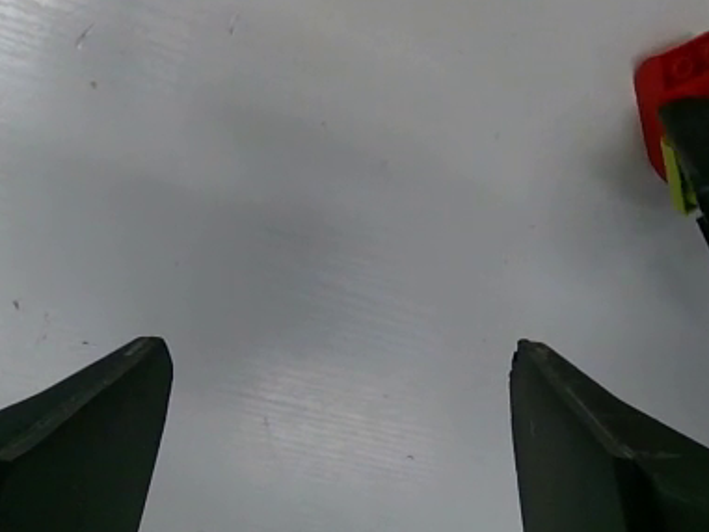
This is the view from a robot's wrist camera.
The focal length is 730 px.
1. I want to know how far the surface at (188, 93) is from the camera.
0.263 meters
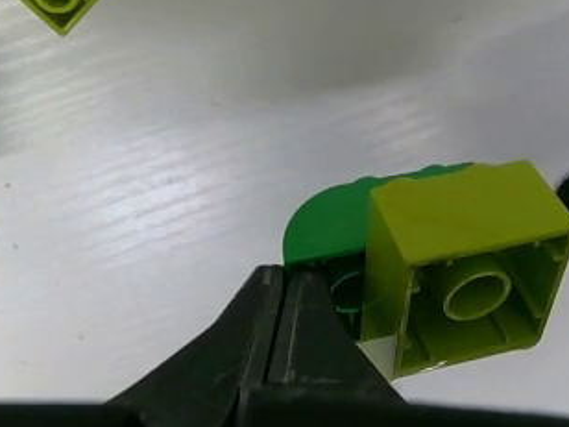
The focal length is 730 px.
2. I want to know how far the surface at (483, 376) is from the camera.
0.277 meters
